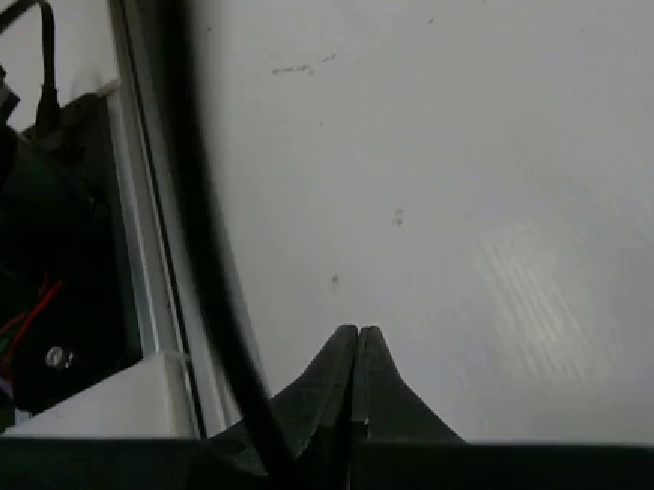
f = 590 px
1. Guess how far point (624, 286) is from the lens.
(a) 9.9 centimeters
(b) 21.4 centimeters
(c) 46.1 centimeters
b
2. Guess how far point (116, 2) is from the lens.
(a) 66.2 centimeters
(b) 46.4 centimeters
b
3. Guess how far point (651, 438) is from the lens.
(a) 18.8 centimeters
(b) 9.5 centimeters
a
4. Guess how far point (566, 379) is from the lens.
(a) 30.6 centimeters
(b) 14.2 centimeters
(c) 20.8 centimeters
c
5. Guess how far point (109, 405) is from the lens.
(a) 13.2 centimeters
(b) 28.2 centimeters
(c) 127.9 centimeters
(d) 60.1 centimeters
b
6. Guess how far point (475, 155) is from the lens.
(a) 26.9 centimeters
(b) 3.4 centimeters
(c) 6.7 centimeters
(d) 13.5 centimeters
a
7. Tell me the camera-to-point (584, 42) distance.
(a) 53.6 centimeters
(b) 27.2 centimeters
b
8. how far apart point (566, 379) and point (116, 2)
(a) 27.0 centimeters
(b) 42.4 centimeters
b
